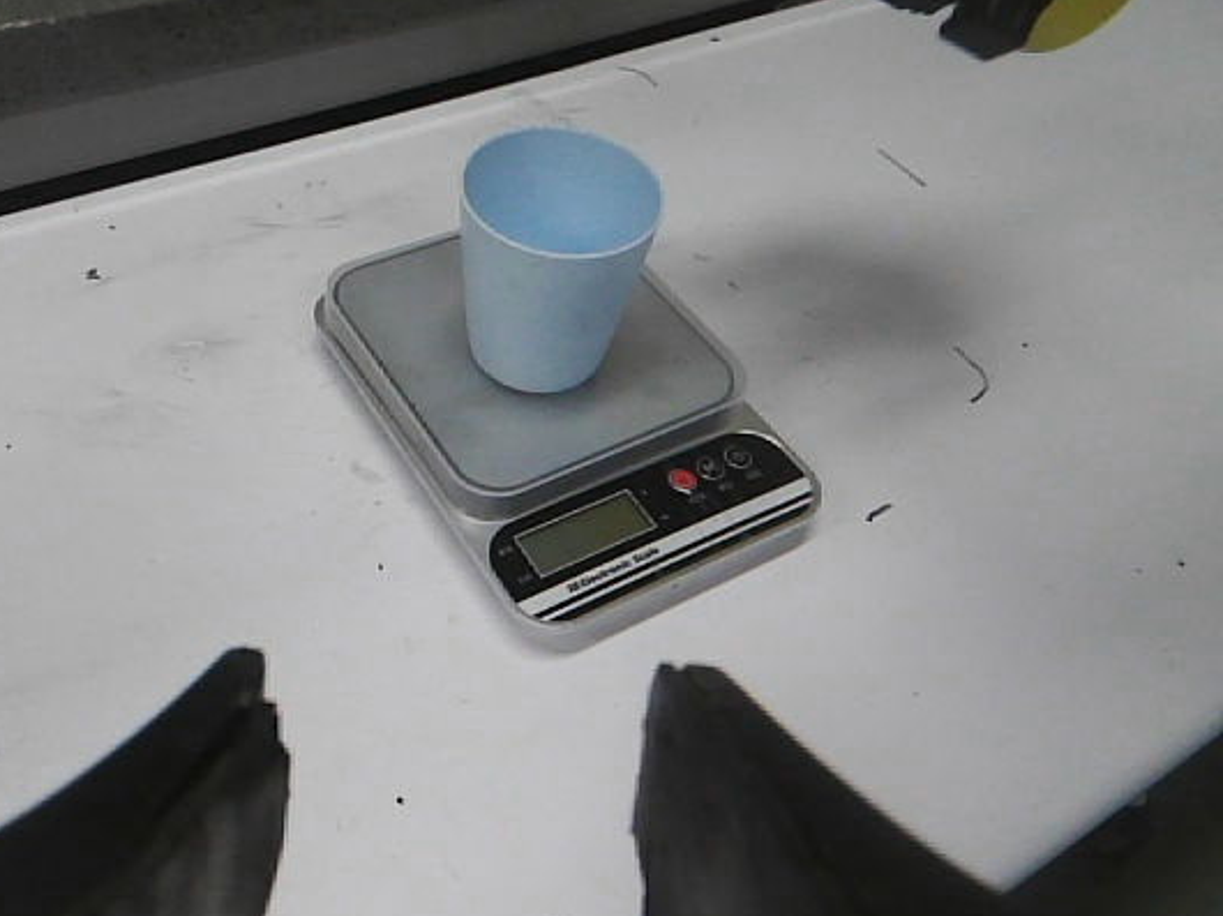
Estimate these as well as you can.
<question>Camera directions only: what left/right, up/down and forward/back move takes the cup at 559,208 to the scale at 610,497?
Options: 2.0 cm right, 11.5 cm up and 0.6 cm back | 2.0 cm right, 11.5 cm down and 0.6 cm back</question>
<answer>2.0 cm right, 11.5 cm down and 0.6 cm back</answer>
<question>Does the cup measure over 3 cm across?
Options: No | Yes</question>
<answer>Yes</answer>
